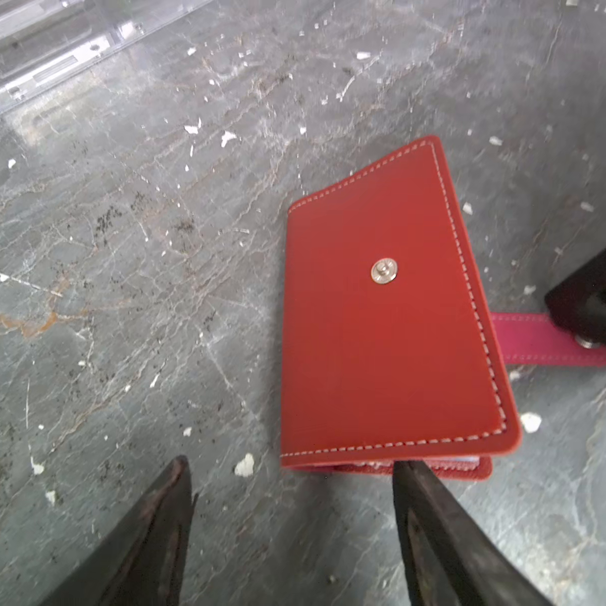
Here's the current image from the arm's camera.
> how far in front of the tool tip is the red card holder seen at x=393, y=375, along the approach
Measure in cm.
1.9
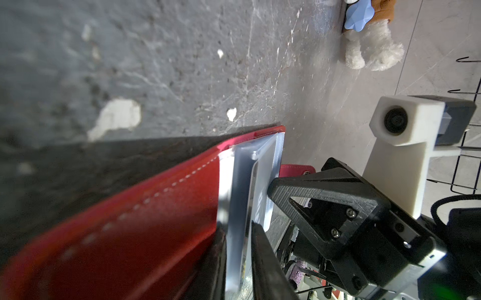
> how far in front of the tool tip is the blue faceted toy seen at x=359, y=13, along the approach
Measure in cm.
32.9
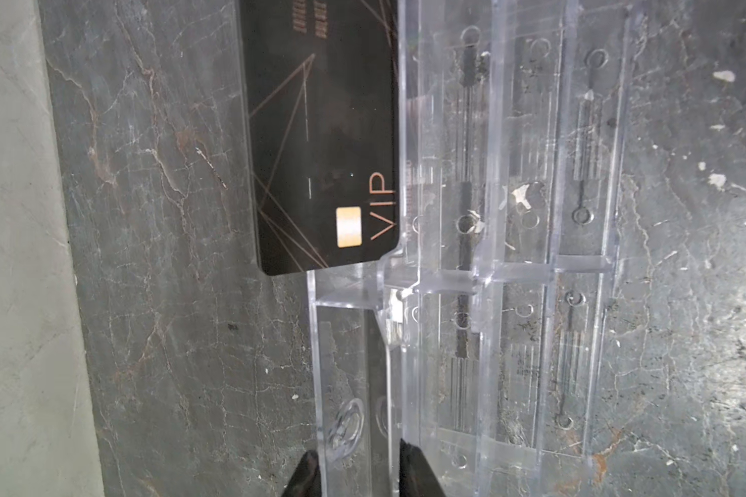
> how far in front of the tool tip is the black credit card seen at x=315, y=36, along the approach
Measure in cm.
4.5
